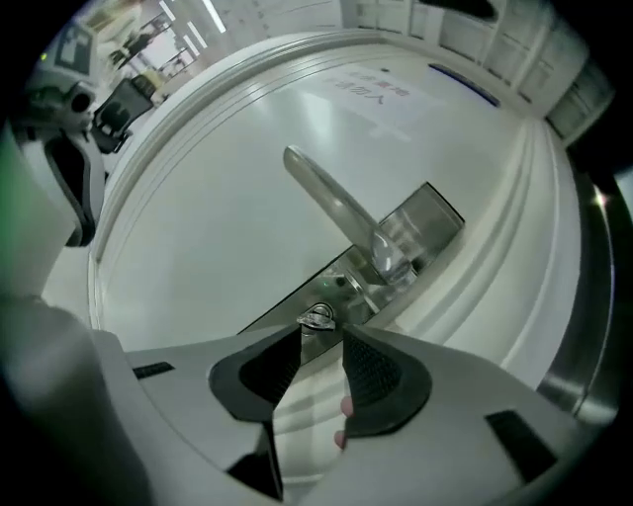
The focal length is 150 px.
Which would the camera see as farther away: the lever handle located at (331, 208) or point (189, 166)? point (189, 166)
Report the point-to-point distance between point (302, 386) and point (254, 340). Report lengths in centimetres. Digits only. 9.5
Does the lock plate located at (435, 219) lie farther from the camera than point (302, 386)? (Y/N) Y.
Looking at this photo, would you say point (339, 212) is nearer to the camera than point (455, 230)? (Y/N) Y.
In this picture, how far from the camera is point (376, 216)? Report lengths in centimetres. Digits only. 15.9
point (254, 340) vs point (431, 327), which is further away point (431, 327)
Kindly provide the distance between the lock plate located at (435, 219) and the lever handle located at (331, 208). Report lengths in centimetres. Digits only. 13.0
